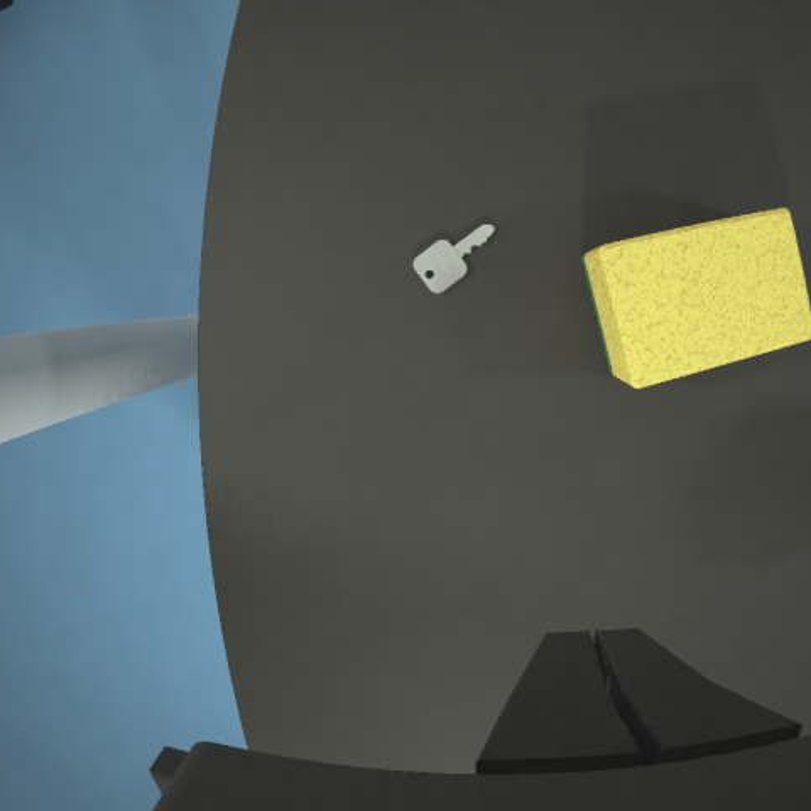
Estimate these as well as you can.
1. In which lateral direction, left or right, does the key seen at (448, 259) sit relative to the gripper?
left
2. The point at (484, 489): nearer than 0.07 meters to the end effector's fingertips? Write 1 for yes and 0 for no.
0
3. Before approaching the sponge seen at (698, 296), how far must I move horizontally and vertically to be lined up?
right 0.062 meters / up 0.067 meters
